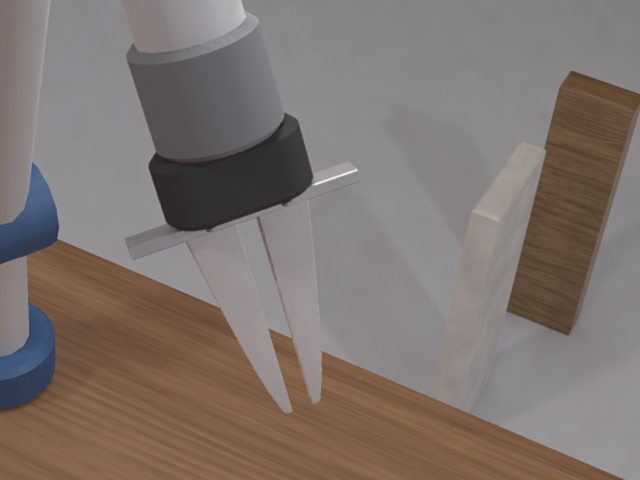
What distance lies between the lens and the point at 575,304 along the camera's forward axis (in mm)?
2205

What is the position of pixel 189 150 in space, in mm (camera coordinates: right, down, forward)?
(-53, -36, 606)

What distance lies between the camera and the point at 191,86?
0.59 metres

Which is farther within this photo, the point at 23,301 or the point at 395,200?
the point at 395,200

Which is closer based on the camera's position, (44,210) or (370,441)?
(44,210)

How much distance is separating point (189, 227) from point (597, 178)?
1505 millimetres

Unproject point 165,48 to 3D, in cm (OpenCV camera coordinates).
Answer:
(-6.1, -7.6, 59.3)

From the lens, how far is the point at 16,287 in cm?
94.0

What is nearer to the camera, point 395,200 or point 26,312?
point 26,312

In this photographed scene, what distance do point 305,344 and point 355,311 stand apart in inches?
61.96

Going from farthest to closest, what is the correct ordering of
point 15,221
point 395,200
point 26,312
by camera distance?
point 395,200 > point 26,312 > point 15,221

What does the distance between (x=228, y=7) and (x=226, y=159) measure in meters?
0.06

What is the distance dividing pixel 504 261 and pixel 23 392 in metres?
1.03

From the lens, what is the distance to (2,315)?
94.6 centimetres

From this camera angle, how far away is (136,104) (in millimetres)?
2587

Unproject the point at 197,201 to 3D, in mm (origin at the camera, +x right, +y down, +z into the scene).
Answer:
(-51, -16, 619)

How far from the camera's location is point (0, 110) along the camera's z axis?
819mm

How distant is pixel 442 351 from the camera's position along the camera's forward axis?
1.93m

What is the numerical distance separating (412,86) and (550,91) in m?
0.26

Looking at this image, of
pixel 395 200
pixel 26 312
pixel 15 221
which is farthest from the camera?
pixel 395 200

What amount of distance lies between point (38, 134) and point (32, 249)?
161.1 centimetres

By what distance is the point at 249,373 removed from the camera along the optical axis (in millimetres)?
1029

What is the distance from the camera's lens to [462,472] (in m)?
0.98
